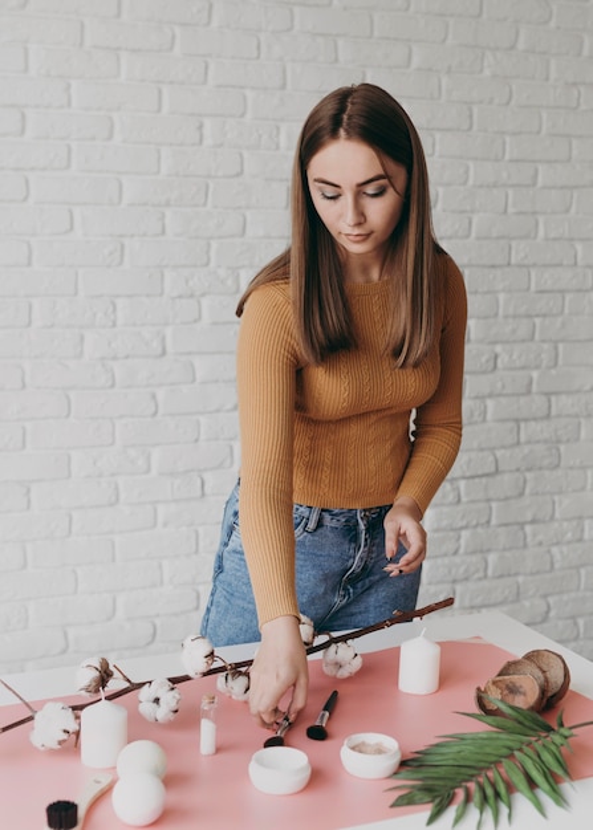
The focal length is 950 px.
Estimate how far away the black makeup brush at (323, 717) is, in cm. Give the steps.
Edges: (334, 690), (319, 741)
Actual size across the view ≈ 7.0 cm
Size in pixels = √((334 - 319)² + (741 - 690)²) = 53 px
Depth = focal length × actual size / size in pixels = 950 × 7.0 / 53 = 125.5 cm
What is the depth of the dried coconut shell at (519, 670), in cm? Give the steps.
Edges: (505, 663), (547, 690)
Actual size across the view ≈ 6.9 cm
Size in pixels = √((547 - 505)² + (690 - 663)²) = 50 px
Depth = focal length × actual size / size in pixels = 950 × 6.9 / 50 = 131.1 cm
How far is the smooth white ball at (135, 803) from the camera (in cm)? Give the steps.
Edges: (111, 800), (165, 800)
Actual size across the view ≈ 5.8 cm
Size in pixels = 165 - 111 = 54 px
Depth = focal length × actual size / size in pixels = 950 × 5.8 / 54 = 102.0 cm
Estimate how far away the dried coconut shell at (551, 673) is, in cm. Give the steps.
Edges: (531, 650), (554, 707)
Actual size across the view ≈ 8.5 cm
Size in pixels = √((554 - 531)² + (707 - 650)²) = 61 px
Depth = focal length × actual size / size in pixels = 950 × 8.5 / 61 = 132.4 cm
